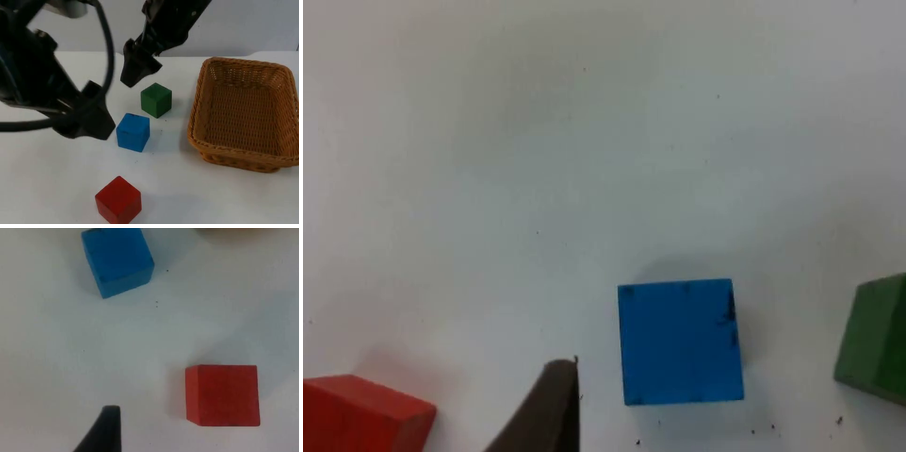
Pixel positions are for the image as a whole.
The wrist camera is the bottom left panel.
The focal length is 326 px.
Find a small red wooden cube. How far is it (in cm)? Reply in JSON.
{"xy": [222, 395], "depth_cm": 26.2}
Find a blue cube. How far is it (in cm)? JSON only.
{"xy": [117, 255], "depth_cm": 27.9}
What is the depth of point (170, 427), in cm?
30.6
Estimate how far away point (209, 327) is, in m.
0.32
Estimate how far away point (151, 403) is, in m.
0.31
